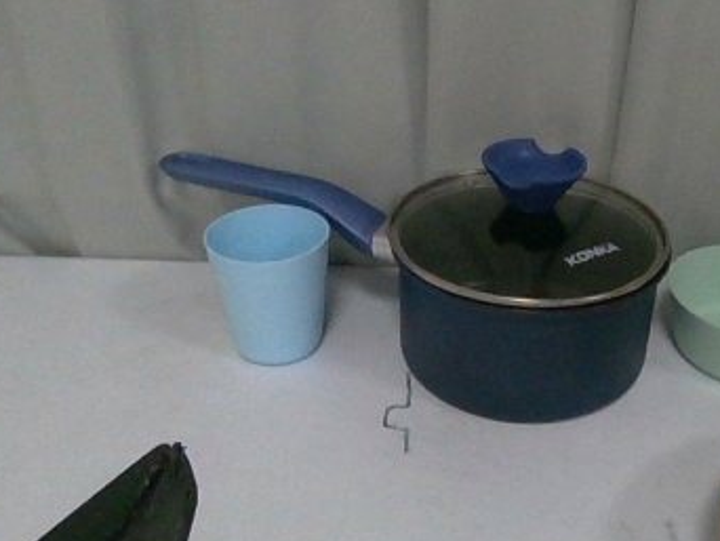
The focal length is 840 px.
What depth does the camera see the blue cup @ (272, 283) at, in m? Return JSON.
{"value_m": 0.51}
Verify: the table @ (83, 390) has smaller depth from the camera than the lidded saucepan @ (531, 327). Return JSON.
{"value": false}
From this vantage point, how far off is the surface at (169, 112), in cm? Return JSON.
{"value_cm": 59}
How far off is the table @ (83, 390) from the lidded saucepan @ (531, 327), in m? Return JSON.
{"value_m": 0.28}
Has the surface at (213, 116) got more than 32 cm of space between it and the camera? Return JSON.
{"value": true}
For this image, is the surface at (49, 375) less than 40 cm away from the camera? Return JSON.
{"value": false}
